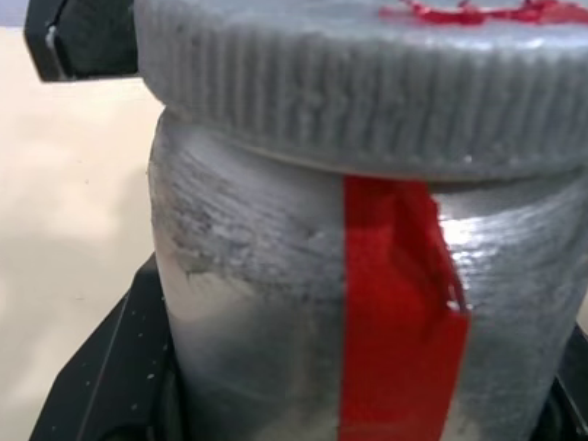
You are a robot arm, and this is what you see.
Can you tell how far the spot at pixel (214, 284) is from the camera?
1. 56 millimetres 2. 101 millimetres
1

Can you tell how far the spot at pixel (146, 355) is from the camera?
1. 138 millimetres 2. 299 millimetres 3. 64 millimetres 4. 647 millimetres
3

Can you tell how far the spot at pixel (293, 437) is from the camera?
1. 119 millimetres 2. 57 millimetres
2

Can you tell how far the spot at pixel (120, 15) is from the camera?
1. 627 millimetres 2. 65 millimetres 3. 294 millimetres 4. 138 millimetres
2

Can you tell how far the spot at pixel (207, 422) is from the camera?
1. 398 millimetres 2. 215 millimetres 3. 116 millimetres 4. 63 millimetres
4

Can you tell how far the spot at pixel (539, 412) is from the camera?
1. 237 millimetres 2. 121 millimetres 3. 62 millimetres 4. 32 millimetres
3

